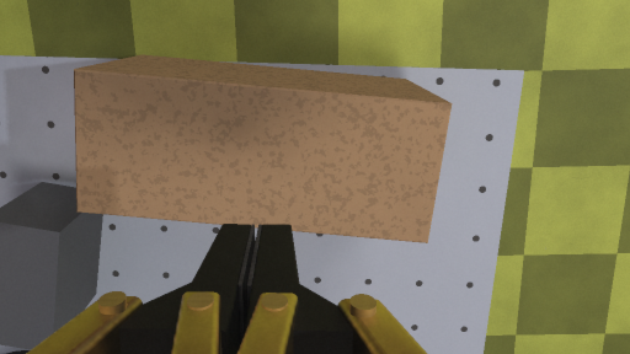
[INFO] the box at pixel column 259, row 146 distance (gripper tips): 78 mm
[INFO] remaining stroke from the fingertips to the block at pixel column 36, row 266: 105 mm
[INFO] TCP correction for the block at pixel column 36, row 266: left: 124 mm / down: 65 mm
